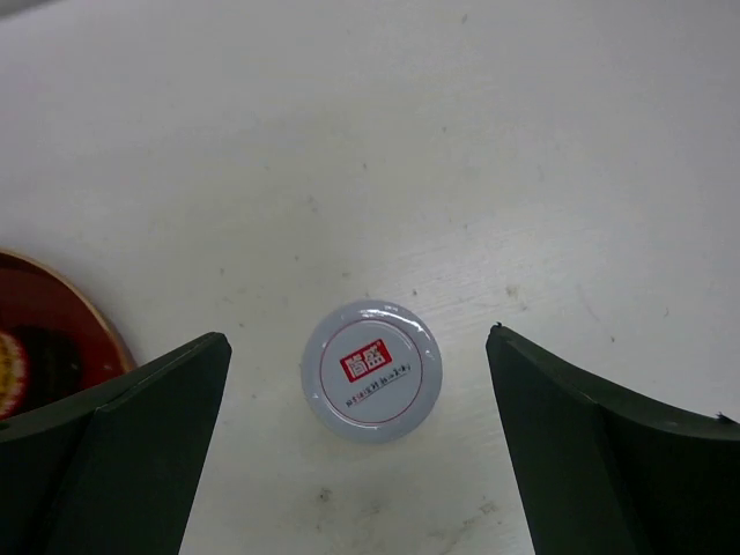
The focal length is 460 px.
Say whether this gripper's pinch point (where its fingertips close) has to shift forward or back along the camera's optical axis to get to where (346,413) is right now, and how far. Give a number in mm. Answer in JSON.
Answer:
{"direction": "forward", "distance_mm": 48}

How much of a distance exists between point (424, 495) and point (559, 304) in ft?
0.474

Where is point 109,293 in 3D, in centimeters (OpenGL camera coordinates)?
(-18.6, -0.8, -32.0)

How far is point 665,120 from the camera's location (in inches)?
12.15

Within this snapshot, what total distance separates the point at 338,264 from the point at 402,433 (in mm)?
143

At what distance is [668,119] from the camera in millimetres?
309

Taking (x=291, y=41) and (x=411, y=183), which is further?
(x=291, y=41)

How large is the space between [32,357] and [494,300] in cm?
28.5

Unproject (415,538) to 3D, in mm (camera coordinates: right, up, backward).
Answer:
(26, -152, -268)

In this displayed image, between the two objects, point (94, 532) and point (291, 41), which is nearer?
point (94, 532)

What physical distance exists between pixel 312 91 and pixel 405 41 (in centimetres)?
8.0

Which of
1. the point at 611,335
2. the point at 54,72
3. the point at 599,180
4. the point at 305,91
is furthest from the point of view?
the point at 54,72

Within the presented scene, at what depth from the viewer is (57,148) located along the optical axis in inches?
13.72

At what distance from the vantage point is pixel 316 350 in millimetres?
203

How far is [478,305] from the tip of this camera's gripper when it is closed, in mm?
162

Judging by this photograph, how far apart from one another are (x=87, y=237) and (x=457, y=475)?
30.5cm

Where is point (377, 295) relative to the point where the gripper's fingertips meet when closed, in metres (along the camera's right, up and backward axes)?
(0.009, 0.010, -0.152)

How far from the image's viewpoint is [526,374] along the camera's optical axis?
113 mm

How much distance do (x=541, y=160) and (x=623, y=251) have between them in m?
0.081

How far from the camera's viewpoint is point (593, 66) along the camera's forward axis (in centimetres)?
32.2

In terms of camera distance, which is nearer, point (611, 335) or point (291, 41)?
point (611, 335)

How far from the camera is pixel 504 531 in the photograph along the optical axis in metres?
0.264

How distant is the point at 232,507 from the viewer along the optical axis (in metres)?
0.282

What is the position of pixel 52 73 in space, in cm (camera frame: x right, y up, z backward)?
(-25.9, 16.9, -36.4)

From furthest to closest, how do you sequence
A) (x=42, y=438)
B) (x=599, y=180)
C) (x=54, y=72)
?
1. (x=54, y=72)
2. (x=599, y=180)
3. (x=42, y=438)

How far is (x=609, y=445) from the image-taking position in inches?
2.90

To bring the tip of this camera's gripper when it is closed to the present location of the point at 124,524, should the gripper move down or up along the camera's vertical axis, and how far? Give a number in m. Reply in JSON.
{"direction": "down", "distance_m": 0.027}
